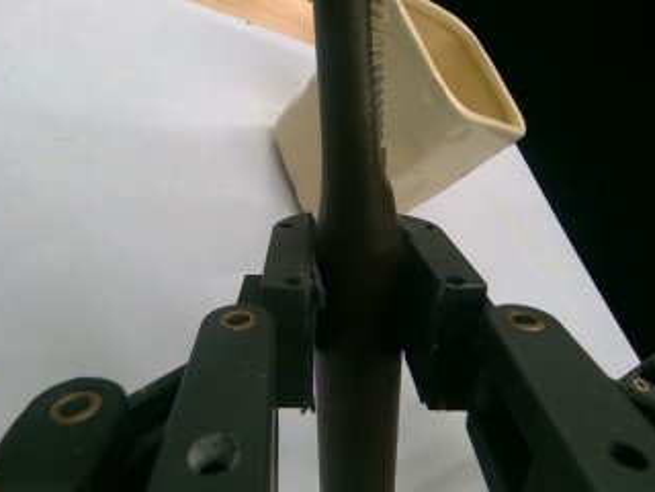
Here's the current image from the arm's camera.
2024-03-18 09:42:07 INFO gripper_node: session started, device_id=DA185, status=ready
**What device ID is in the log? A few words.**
The device ID is DA185.

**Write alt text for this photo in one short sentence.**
A black robotic gripper holds a dark rod in front of a cream-coloured container on a white surface.

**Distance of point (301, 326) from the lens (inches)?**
3.0

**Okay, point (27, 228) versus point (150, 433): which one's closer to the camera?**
point (150, 433)

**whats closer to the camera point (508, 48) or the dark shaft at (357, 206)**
dark shaft at (357, 206)

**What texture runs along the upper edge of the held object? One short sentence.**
A row of small ridges or teeth runs along its upper edge.

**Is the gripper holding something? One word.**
Yes

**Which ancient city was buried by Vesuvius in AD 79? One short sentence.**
Pompeii was buried by the eruption of Vesuvius in AD 79.

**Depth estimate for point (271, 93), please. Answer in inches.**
11.9

